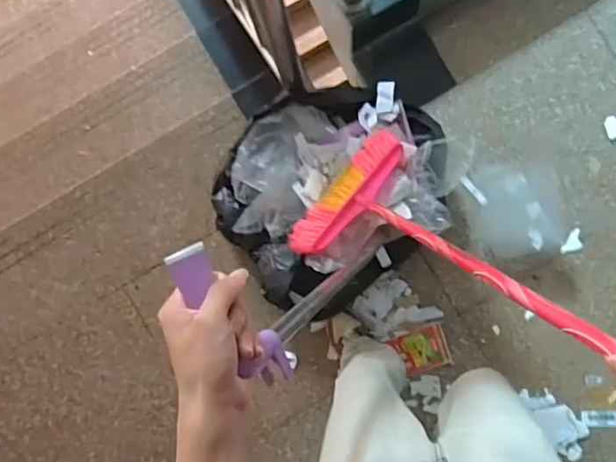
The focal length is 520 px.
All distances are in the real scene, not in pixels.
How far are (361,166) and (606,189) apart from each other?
72.1 centimetres

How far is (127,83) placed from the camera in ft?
5.50

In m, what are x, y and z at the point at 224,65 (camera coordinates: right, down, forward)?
(-0.236, -0.488, 1.618)

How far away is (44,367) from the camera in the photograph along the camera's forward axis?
1.46 m

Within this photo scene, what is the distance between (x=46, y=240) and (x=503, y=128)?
1.27 m

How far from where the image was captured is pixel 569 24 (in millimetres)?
1388

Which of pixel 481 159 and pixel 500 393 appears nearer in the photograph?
pixel 500 393

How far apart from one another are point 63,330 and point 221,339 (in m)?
1.25

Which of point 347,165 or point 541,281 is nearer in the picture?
point 347,165

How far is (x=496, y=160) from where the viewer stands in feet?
4.42

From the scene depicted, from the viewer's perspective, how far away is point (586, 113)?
1349 millimetres

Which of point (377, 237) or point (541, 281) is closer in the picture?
point (377, 237)

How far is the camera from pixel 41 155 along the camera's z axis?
1.70 metres

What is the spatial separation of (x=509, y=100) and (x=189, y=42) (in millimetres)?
970

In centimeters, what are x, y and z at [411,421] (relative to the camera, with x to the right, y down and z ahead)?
(15.5, 28.3, 74.7)

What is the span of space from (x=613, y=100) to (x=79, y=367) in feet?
5.21

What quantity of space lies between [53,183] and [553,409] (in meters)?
1.58

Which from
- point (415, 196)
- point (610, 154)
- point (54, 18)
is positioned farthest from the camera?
point (54, 18)

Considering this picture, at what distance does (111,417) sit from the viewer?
1421mm

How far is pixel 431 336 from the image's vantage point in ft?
4.36

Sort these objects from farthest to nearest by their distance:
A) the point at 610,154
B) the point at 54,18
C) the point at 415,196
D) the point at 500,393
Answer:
the point at 54,18 > the point at 610,154 > the point at 415,196 > the point at 500,393

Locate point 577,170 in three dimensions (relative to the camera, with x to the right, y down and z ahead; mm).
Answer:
(724, -159, 1340)

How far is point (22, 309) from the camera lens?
1.49m
